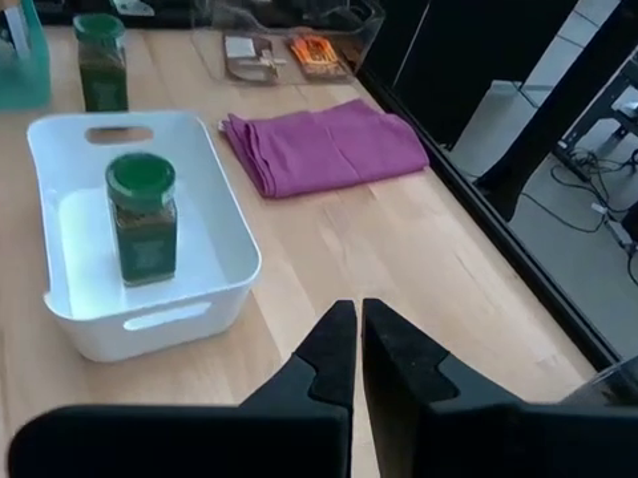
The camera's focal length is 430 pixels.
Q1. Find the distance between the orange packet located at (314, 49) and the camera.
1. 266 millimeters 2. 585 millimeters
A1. 2

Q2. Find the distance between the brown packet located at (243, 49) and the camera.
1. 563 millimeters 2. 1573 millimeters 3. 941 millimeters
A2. 1

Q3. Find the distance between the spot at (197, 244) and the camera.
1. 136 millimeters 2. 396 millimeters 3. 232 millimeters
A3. 2

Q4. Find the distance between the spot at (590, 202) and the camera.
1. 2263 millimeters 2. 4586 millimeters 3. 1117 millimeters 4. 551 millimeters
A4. 1

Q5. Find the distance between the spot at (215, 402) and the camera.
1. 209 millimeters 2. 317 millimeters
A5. 2

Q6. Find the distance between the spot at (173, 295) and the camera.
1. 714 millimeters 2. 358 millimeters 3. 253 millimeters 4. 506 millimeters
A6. 2

